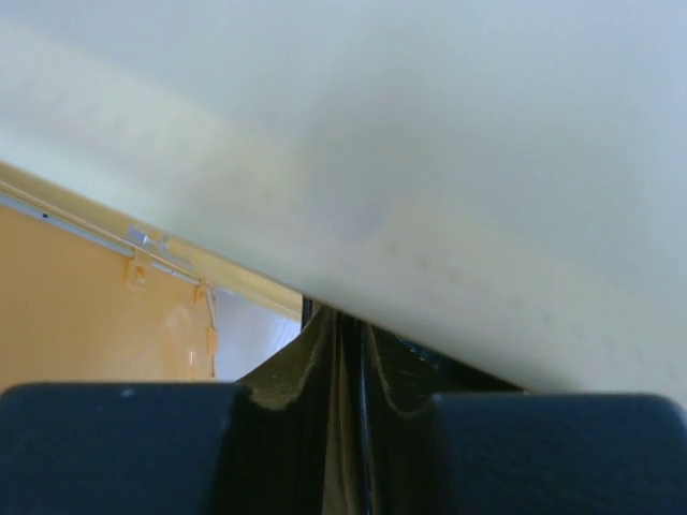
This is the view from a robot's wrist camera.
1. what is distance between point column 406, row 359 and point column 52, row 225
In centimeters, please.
Approx. 12.9 cm.
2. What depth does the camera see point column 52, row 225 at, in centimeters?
Approx. 14.3 cm.
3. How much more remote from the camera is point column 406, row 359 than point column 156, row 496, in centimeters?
Approx. 6.3 cm.
